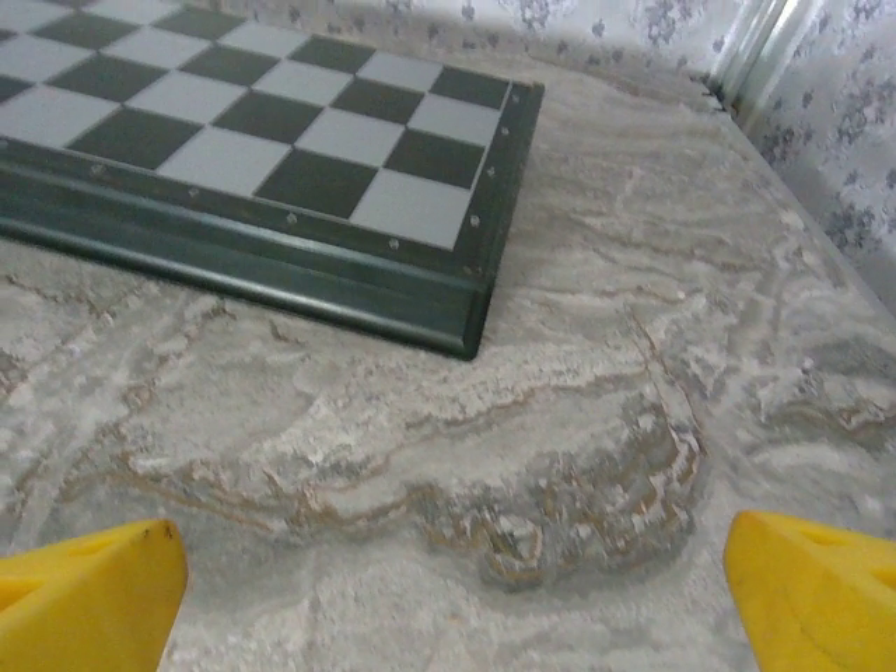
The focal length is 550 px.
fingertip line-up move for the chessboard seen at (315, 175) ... 0.055 m left, 0.036 m up
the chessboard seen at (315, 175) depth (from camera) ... 0.224 m
